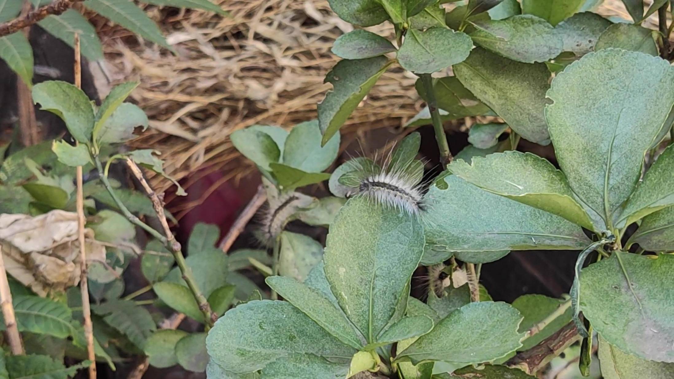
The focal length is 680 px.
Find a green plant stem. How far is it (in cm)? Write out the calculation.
Pixel: (168, 245)
Endpoints: (94, 158), (214, 322)
Size in the image = √((214 - 94)² + (322 - 158)²) = 203 px
Physical size ≈ 9.3 cm
Depth = focal length × physical size / size in the image = 680 × 9.3 / 203 = 31.2 cm
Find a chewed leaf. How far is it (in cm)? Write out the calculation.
Pixel: (154, 165)
Endpoints: (133, 150), (187, 193)
Size in the image = √((187 - 133)² + (193 - 150)²) = 69 px
Physical size ≈ 3.3 cm
Depth = focal length × physical size / size in the image = 680 × 3.3 / 69 = 32.5 cm
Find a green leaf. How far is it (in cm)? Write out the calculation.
Pixel: (491, 222)
Endpoints: (428, 210), (588, 240)
Size in the image = √((588 - 428)² + (240 - 210)²) = 163 px
Physical size ≈ 5.5 cm
Depth = focal length × physical size / size in the image = 680 × 5.5 / 163 = 22.9 cm
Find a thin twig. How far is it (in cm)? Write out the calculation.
Pixel: (175, 247)
Endpoints: (128, 158), (211, 326)
Size in the image = √((211 - 128)² + (326 - 158)²) = 187 px
Physical size ≈ 8.5 cm
Depth = focal length × physical size / size in the image = 680 × 8.5 / 187 = 30.9 cm
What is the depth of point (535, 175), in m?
0.223
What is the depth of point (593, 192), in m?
0.226
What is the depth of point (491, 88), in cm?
26.7
